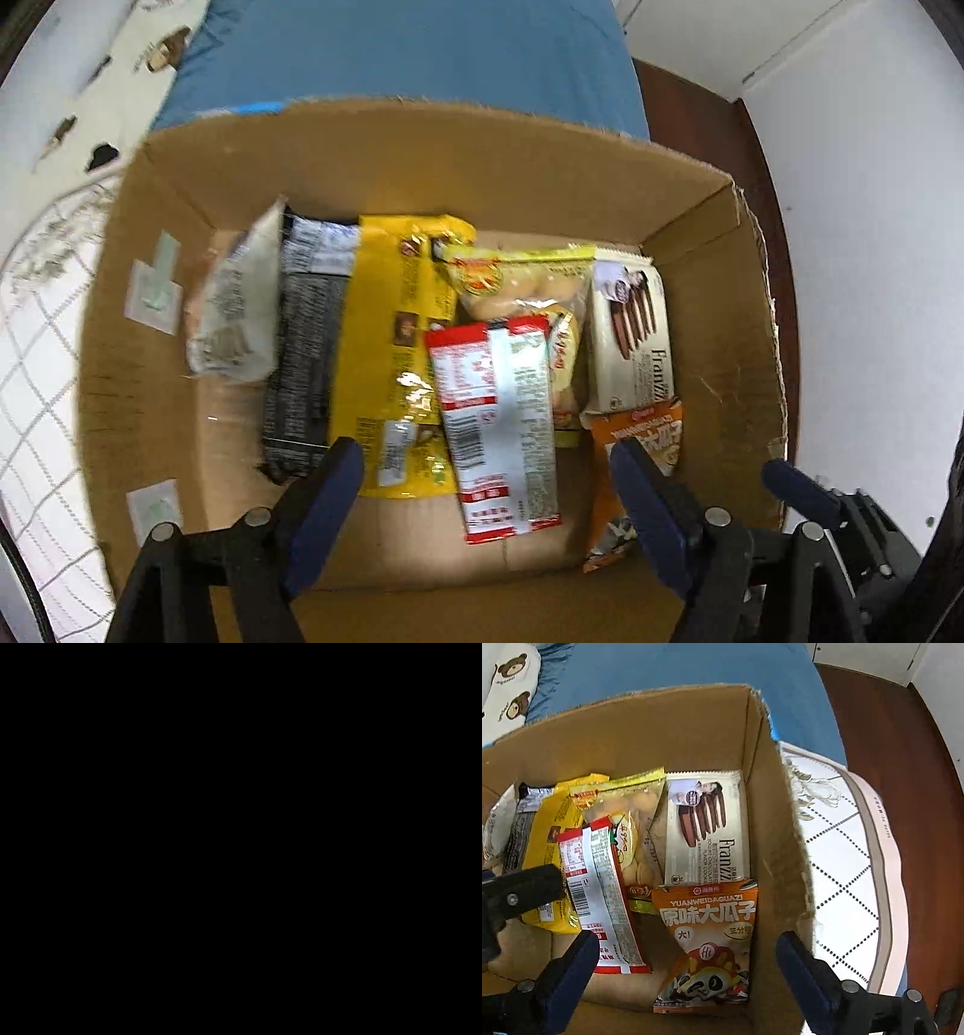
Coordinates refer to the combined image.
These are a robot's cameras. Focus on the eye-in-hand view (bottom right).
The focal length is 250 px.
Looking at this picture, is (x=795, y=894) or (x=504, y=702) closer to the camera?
(x=795, y=894)

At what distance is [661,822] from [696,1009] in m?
0.16

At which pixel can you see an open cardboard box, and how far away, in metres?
(623, 725), 0.179 metres

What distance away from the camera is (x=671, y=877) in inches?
7.54

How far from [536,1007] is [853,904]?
24.2 cm

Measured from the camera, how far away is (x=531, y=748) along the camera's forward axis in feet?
0.58

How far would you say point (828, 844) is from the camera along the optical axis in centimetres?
23.1

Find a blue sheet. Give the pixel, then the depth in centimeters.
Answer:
(688,652), 73.9 centimeters

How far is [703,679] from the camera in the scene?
69.4 centimetres

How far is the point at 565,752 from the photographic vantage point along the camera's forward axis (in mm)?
193

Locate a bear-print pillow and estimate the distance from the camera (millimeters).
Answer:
(513, 685), 678 millimeters

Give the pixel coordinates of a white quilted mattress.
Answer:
(844, 841)

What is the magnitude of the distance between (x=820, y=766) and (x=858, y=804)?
0.07 metres

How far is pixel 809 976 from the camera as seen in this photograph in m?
0.08

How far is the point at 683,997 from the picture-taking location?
16.2cm

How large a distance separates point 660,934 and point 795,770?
0.755ft

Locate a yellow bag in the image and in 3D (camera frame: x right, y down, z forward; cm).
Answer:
(545,841), at (-16.5, -0.1, 19.5)

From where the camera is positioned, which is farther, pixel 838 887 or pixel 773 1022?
pixel 838 887

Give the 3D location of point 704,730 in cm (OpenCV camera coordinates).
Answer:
(-1.3, -8.9, 19.4)

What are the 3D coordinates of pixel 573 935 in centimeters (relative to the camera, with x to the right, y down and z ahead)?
(-14.0, 9.0, 19.5)

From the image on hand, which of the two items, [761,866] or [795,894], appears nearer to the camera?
[795,894]

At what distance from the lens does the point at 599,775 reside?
0.756 feet

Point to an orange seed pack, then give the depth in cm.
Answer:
[709, 938], 17.1 cm
